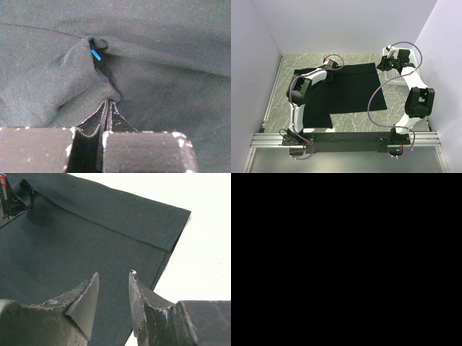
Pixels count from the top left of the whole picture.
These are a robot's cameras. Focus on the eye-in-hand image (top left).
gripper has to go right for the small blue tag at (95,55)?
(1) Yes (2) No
2
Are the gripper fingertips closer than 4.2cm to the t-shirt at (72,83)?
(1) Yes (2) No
2
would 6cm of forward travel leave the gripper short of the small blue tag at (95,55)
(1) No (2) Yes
1
